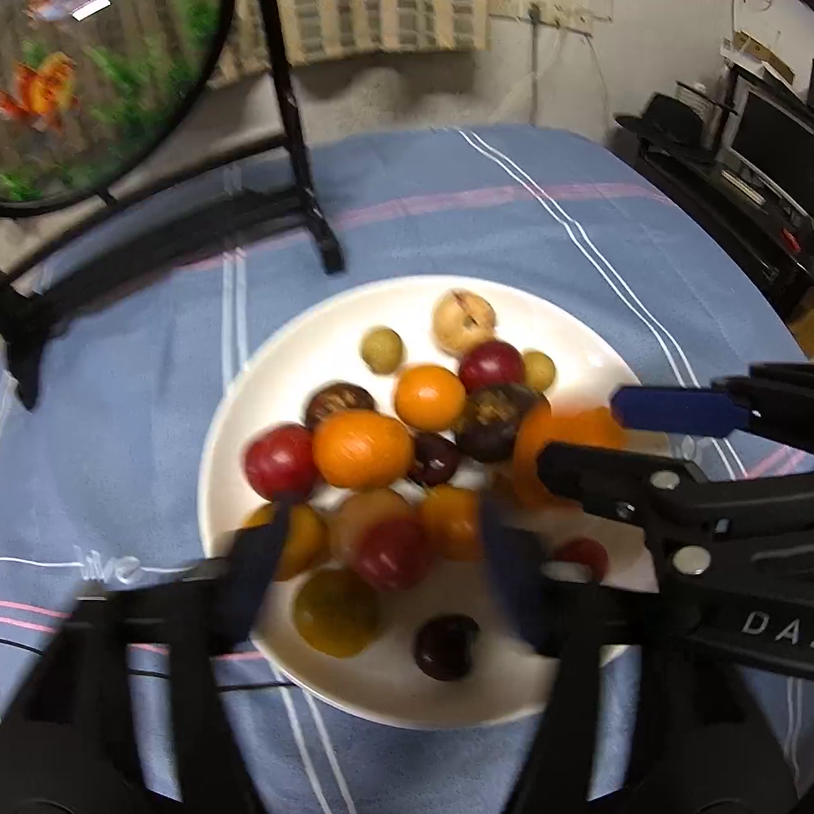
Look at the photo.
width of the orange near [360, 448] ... 1.7 inches
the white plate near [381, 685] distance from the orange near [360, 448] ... 4.3 inches
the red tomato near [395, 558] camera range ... 5.9 inches
